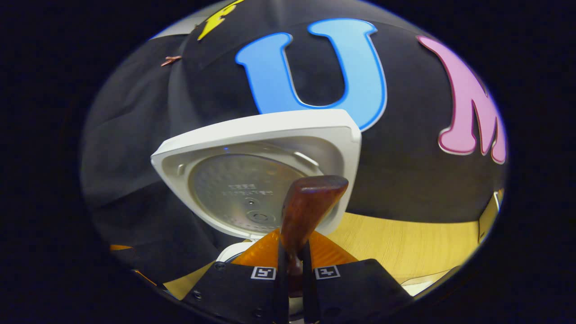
Tell me how far into the scene the spot at (377, 198) sits, measured from the camera. Measure in meters. No need to be exact.
0.33

Estimate the distance from the camera to the wooden spoon located at (310, 206). Measure in meters. No need to be exact.
0.07

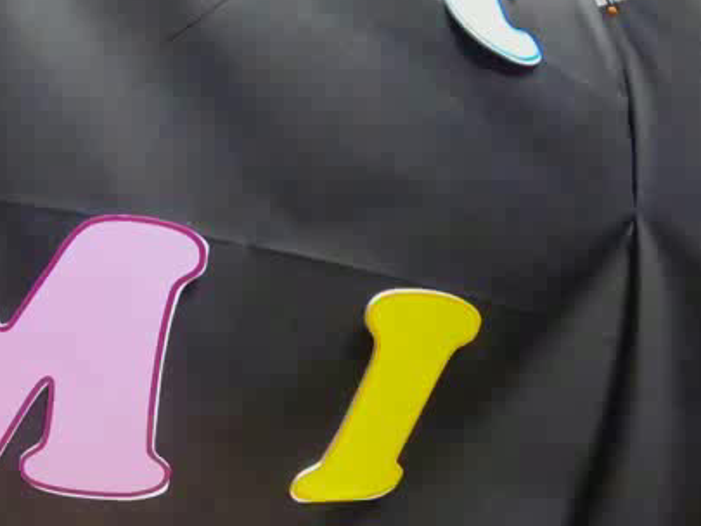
Tell me how far into the scene the spot at (109, 166) sits, measured from the camera. Measure in meters. No need to be exact.
0.47

Estimate the distance from the camera to the spot at (435, 229). Measure in meters. No need to be exact.
0.66

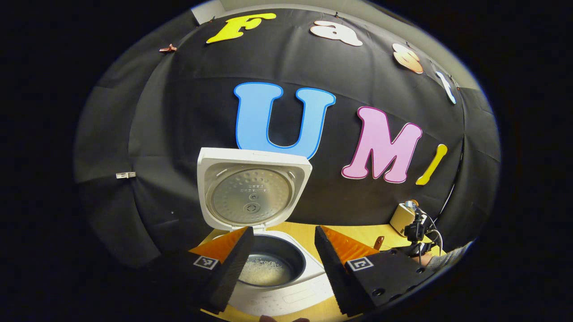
Tell me how far into the scene the dark inner pot located at (268, 268) sits, measured from the camera. Measure in meters. No need to be exact.
0.31

Estimate the distance from the camera to the spot at (406, 134). Measure in meters. No need to be exact.
0.42

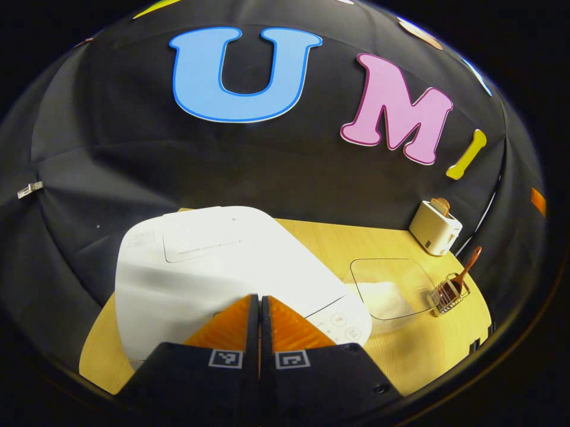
Tell me how far into the scene the spot at (347, 147) sits, measured from the camera. Measure in meters. No need to be exact.
0.44

Estimate the distance from the camera to the spot at (400, 131). Measure in meters. No need to be exact.
0.40

